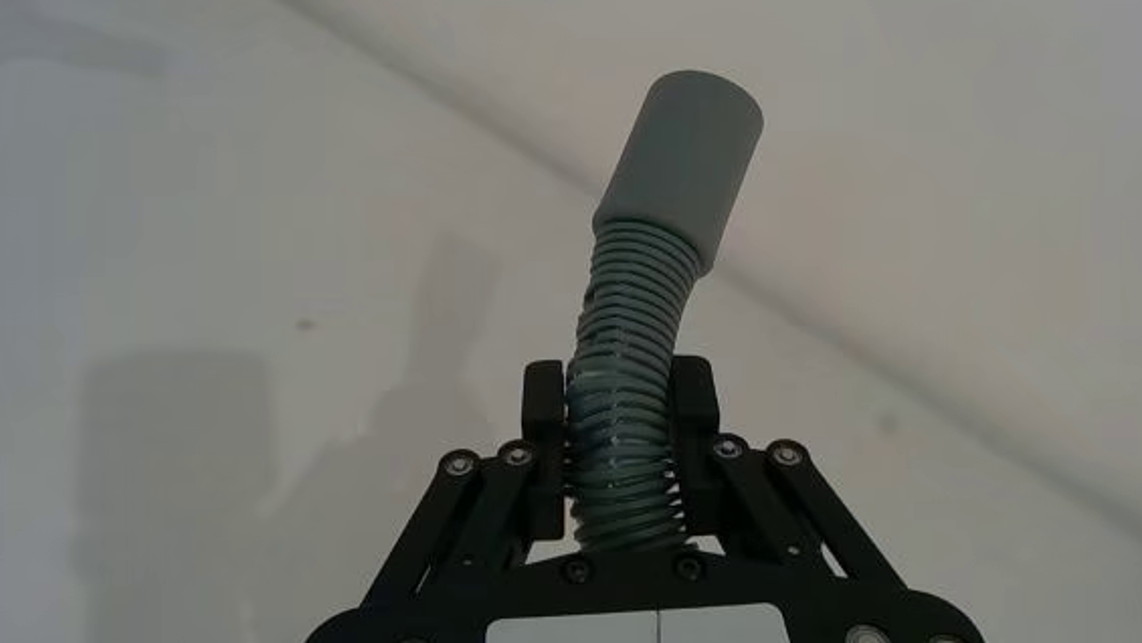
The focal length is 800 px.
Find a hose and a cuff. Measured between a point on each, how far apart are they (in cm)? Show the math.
Hose: pixel (631, 362), depth ≈ 15.9 cm
Cuff: pixel (684, 156), depth ≈ 17.0 cm
Offset in the image plane ≈ 4.5 cm
Depth offset = 17.0 − 15.9 = 1.1 cm
Distance = √(offset in the image plane² + depth offset²) = √(4.5² + 1.1²) = 4.6 cm
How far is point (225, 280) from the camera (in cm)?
26.8
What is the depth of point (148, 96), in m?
0.30
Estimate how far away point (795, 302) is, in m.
0.40
